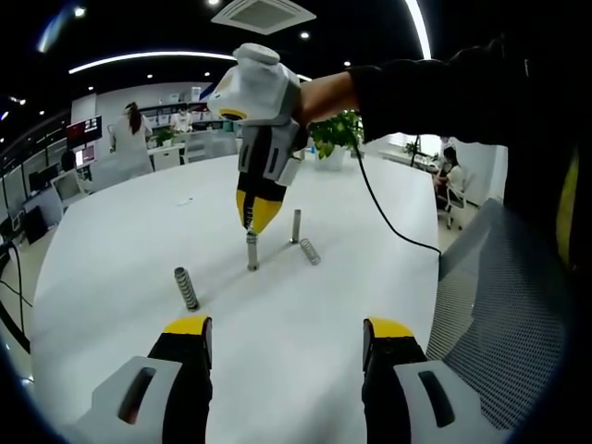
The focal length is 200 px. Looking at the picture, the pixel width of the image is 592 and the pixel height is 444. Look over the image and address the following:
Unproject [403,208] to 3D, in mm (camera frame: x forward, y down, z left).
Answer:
(527, -65, -344)

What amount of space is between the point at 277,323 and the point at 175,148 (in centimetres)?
293.8

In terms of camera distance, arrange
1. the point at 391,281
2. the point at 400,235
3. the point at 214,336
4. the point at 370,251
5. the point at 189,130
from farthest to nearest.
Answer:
the point at 189,130 > the point at 400,235 > the point at 370,251 > the point at 391,281 > the point at 214,336

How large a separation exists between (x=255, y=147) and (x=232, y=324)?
200 millimetres

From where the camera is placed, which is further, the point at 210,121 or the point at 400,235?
the point at 210,121

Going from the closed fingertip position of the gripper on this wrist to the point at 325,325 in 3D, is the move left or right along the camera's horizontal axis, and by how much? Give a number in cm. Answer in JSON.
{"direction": "right", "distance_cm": 3.4}

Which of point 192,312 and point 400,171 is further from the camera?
point 400,171

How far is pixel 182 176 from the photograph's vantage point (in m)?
0.726

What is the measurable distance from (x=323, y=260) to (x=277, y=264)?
0.229 ft

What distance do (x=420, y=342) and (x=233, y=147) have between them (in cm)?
266.7

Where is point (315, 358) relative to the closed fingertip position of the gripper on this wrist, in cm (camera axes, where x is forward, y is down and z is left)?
(4.3, 6.5, -2.0)

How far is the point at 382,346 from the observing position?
0.245 feet

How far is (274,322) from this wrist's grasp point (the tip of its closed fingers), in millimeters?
92

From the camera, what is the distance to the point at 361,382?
0.132 m

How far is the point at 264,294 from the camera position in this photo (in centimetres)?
22.9

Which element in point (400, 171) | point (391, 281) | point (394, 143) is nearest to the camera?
point (391, 281)

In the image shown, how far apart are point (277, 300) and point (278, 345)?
62mm

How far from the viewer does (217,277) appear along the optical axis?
0.816ft

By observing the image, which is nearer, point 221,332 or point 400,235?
point 221,332

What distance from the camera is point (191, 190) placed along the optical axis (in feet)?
1.846

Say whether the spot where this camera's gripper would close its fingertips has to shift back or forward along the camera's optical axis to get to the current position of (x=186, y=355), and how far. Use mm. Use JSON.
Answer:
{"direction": "back", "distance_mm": 57}

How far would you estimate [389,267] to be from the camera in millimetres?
284

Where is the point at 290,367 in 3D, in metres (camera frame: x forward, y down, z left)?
(0.149, 0.127, 0.000)

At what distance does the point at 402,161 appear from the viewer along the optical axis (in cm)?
278.3

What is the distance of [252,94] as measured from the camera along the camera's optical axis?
0.136 m

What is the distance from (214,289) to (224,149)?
2.517 meters

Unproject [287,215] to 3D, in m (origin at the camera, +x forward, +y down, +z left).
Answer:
(0.428, -0.032, 0.009)
